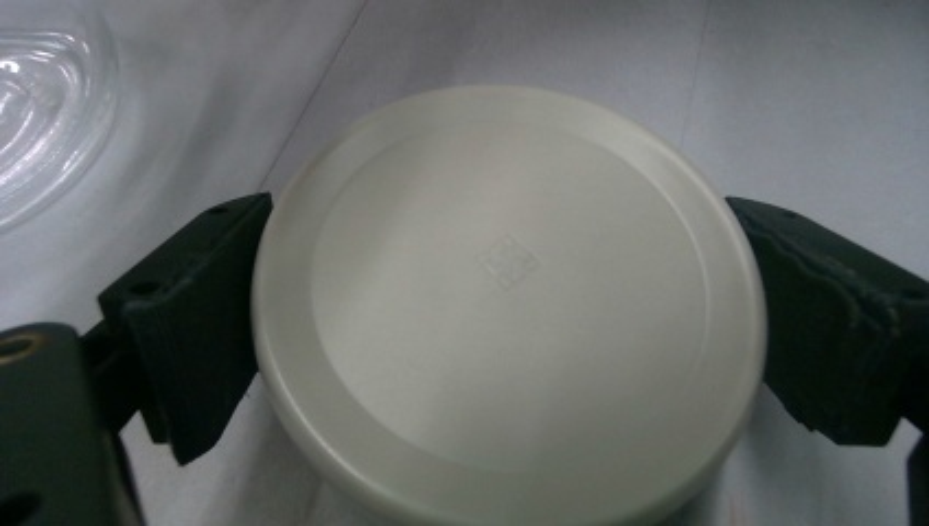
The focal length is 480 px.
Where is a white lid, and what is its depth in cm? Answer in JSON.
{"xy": [505, 301], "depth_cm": 7.1}
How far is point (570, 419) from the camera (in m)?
0.062
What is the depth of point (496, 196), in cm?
8.0
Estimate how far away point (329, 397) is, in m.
0.063
